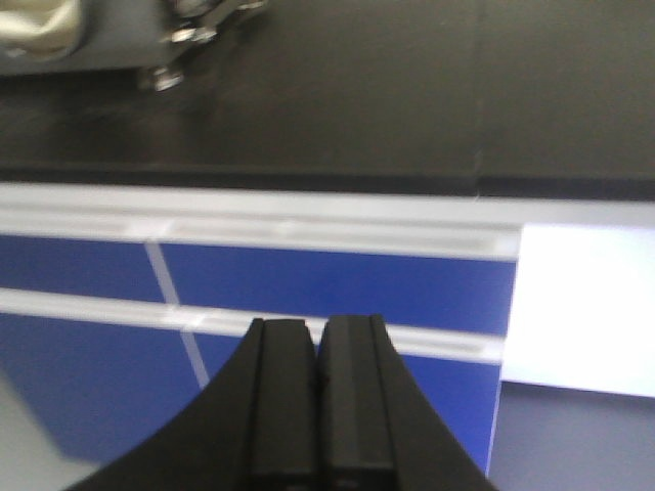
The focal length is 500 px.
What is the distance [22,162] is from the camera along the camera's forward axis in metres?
0.531

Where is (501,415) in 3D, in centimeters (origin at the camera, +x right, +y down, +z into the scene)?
(38.3, 40.1, 106.0)

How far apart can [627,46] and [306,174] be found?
16.09 inches

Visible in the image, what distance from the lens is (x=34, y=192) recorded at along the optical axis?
1.788ft

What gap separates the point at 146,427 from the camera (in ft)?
2.803

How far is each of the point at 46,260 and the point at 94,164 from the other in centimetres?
20.7

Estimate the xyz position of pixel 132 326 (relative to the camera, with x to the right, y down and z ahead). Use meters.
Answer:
(-0.251, 0.139, 0.682)

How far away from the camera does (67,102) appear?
64.6 cm

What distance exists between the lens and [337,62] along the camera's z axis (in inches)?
25.48

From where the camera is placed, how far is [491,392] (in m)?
0.593

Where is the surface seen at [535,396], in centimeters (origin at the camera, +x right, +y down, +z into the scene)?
(45.7, 36.3, 106.8)

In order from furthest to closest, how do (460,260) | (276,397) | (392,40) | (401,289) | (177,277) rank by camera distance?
1. (392,40)
2. (177,277)
3. (401,289)
4. (460,260)
5. (276,397)

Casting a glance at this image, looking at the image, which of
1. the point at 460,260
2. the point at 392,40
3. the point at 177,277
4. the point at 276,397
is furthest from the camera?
the point at 392,40

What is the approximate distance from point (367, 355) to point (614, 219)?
0.374 m

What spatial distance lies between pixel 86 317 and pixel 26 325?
0.122 meters

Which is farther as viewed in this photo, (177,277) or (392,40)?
(392,40)

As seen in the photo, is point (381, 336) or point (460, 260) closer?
point (381, 336)

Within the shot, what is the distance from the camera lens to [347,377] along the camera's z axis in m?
0.093

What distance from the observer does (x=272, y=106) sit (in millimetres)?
559

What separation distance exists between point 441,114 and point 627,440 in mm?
841

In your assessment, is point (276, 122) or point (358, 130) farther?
point (276, 122)

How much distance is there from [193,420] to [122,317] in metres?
0.653

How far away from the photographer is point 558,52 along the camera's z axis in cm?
57.9
